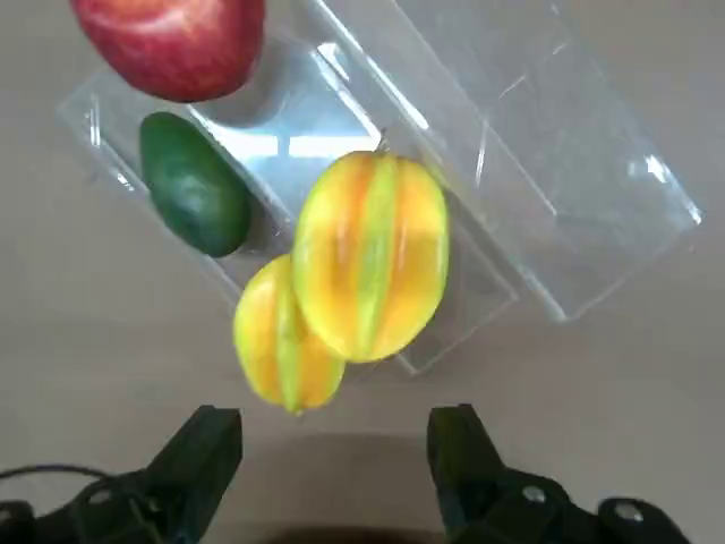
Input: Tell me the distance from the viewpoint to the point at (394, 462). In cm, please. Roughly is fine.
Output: ~38 cm
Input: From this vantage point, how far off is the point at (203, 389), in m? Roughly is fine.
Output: ~0.37 m
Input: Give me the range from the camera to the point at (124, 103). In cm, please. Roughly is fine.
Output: ~33 cm
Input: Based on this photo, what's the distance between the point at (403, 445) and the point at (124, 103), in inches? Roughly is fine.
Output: ~14 in
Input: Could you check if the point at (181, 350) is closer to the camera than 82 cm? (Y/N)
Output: Y
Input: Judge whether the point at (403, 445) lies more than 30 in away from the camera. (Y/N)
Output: N
